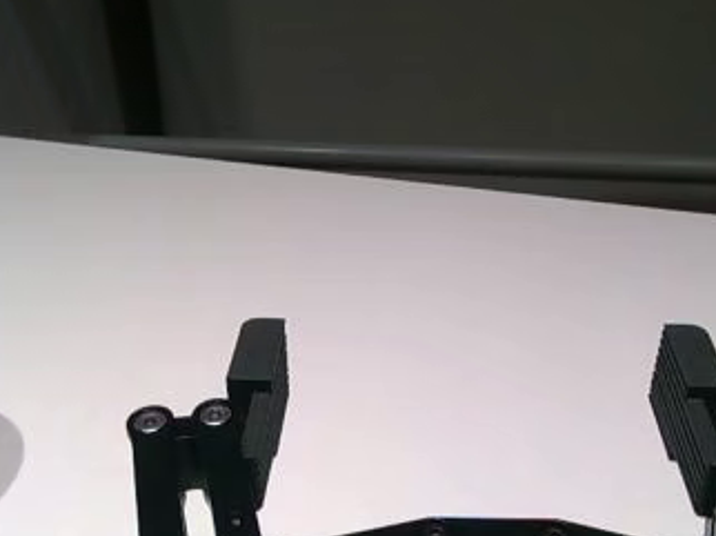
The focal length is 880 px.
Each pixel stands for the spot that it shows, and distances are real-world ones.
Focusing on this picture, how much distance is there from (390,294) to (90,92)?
67.2cm

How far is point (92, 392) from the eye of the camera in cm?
32.9

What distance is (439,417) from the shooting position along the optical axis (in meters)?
0.311

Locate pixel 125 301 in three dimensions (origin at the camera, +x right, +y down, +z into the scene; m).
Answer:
(-0.098, 0.014, 0.380)

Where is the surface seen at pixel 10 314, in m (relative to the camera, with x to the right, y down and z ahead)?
(-0.144, 0.019, 0.374)

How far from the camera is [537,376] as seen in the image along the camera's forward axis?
0.328 meters

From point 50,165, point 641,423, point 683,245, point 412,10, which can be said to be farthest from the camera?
point 412,10

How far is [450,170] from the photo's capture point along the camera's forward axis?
0.767 metres

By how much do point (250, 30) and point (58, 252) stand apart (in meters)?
0.559

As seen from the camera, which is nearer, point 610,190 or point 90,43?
point 610,190

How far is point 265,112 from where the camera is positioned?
3.180 ft

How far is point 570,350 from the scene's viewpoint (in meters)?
0.340

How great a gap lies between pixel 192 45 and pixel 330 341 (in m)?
0.677

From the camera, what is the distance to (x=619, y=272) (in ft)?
1.269

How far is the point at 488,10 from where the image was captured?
85.9cm

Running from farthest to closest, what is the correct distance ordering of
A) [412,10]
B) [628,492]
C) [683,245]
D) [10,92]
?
[412,10] → [10,92] → [683,245] → [628,492]

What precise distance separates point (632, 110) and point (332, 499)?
2.351 ft

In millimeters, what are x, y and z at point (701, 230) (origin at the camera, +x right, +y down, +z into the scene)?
(168, -19, 418)

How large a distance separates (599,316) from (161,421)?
0.824ft

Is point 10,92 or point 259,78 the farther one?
point 259,78

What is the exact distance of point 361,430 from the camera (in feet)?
1.003

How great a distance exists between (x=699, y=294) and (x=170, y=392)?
8.78 inches
